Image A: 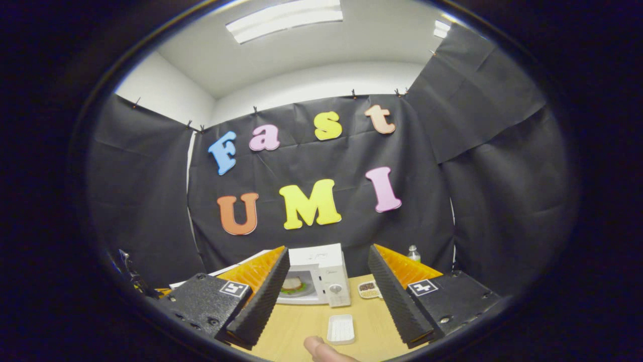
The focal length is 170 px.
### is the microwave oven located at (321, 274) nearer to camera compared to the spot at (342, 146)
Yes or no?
yes

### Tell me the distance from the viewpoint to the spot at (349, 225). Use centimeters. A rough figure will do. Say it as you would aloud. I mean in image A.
ninety-one centimetres

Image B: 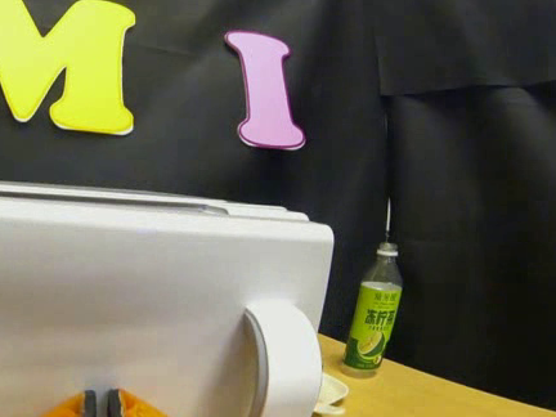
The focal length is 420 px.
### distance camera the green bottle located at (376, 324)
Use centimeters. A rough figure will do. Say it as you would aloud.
fifty-two centimetres

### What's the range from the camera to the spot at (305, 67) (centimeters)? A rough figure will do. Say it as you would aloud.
ninety-three centimetres

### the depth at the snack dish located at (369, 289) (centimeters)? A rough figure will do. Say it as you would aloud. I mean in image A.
fifty-five centimetres

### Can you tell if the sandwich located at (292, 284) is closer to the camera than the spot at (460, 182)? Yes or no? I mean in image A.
yes

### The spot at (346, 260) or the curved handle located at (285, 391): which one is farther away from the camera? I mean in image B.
the spot at (346, 260)

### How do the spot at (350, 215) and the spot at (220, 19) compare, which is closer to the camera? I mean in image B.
the spot at (220, 19)

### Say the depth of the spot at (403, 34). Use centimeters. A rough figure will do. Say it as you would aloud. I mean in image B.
one hundred six centimetres

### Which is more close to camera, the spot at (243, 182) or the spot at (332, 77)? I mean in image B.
the spot at (243, 182)

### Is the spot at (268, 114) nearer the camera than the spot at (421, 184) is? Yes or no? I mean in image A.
no

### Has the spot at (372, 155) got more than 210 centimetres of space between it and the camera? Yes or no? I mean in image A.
no

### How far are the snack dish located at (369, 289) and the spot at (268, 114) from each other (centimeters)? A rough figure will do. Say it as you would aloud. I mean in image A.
one hundred forty-four centimetres

